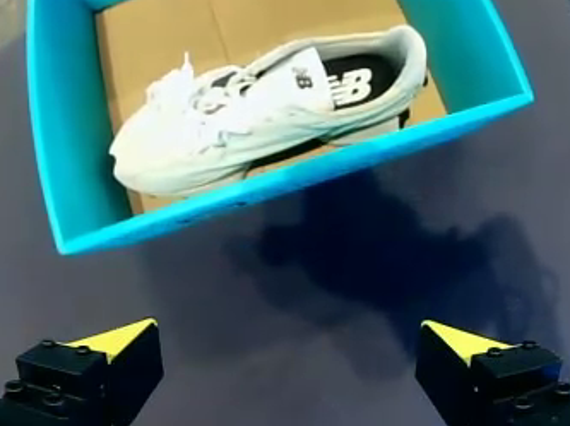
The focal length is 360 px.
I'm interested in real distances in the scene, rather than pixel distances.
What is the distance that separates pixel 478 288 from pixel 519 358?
13.08 inches

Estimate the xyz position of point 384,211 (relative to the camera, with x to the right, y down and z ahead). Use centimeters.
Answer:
(10.1, -0.1, 35.9)

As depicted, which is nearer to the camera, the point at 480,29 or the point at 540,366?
the point at 540,366

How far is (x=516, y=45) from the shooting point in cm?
35.9

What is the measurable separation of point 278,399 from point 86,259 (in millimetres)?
263

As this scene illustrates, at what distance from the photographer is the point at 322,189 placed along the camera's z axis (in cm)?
35.9

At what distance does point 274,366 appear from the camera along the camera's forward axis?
0.36 metres

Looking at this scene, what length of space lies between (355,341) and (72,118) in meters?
0.35

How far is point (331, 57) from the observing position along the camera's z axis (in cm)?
29.8

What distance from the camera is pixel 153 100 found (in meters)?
0.28

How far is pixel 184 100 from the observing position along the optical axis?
0.870 feet

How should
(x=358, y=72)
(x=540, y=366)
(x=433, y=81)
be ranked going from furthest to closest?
1. (x=433, y=81)
2. (x=358, y=72)
3. (x=540, y=366)

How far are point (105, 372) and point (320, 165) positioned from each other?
17.4 centimetres

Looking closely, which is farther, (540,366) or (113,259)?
(113,259)

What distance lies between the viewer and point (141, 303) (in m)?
0.36

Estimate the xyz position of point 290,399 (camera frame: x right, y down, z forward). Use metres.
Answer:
(0.005, 0.206, 0.359)

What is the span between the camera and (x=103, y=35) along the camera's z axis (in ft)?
1.16

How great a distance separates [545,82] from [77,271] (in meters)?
0.62

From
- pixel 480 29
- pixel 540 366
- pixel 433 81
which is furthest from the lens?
pixel 433 81

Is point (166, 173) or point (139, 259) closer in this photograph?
point (166, 173)

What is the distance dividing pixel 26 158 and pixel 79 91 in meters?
0.15

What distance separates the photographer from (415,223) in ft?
1.18

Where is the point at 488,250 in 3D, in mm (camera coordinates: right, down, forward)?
(228, 44, 358)
